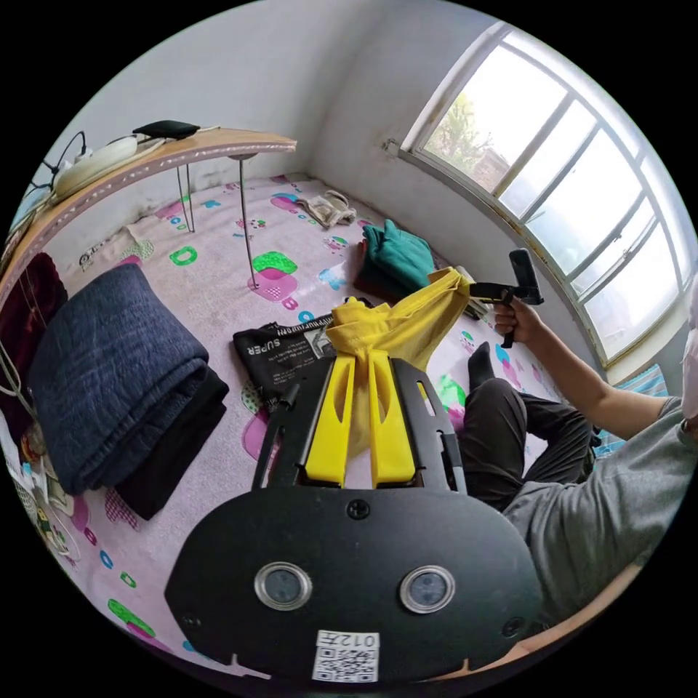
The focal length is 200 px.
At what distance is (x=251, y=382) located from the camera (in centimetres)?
43.7

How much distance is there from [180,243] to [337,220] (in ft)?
2.495

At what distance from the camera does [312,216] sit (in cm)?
94.9

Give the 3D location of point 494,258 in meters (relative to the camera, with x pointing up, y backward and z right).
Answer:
(0.728, -1.224, 1.085)

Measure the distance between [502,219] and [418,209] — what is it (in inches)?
24.73

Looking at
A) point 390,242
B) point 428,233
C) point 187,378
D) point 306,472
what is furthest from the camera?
point 428,233

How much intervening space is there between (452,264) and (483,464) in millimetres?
1423

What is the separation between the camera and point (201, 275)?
51.4 centimetres

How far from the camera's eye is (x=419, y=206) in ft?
3.934

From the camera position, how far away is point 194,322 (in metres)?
0.444

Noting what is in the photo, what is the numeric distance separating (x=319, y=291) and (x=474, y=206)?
1.311 metres

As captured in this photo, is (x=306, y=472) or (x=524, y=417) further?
(x=524, y=417)

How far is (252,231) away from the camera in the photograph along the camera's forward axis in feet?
2.301

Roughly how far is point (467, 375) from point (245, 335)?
88.7 cm

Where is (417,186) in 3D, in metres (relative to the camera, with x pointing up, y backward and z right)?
(1.173, -1.098, 0.467)

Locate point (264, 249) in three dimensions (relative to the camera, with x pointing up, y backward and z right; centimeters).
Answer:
(39.7, -67.6, -32.8)

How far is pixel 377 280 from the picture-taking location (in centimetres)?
74.4

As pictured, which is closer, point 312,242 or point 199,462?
point 199,462

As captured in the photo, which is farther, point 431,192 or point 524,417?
point 431,192

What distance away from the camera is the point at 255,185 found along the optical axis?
35.99 inches

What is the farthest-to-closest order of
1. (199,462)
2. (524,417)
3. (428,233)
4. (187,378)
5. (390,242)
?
(428,233)
(390,242)
(524,417)
(199,462)
(187,378)

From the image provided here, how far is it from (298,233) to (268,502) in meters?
0.992

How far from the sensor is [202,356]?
25.1cm
